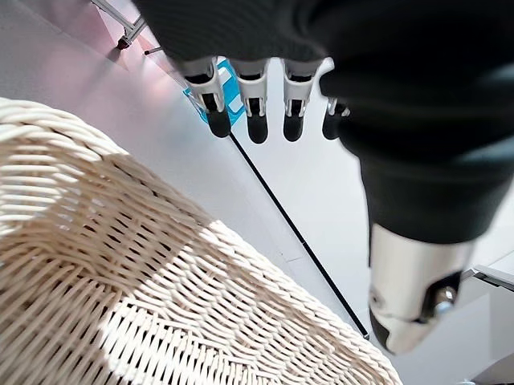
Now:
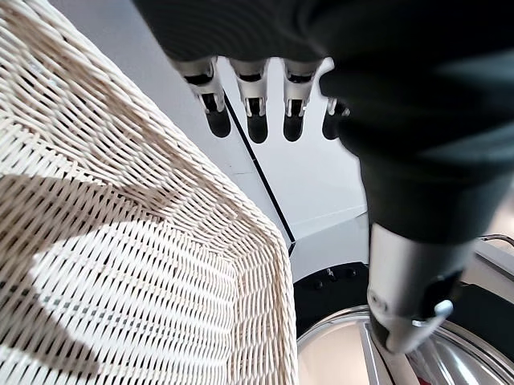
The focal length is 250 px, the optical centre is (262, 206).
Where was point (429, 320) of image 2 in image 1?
on the gripper
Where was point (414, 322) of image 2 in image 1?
on the gripper
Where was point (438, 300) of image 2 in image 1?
on the gripper
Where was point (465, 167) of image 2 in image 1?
on the gripper
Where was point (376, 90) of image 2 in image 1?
on the gripper
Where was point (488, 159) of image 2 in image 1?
on the gripper
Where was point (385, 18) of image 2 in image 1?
on the gripper
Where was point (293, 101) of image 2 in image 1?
on the gripper
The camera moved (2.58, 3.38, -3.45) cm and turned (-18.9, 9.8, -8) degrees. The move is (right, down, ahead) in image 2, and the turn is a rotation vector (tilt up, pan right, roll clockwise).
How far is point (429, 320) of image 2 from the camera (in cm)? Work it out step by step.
Match in image 1: it moves with the camera, so can't triangulate
Depth by eye ≈ 7.4 cm
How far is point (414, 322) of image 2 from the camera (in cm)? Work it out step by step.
Match in image 1: it moves with the camera, so can't triangulate
Depth by eye ≈ 7.5 cm
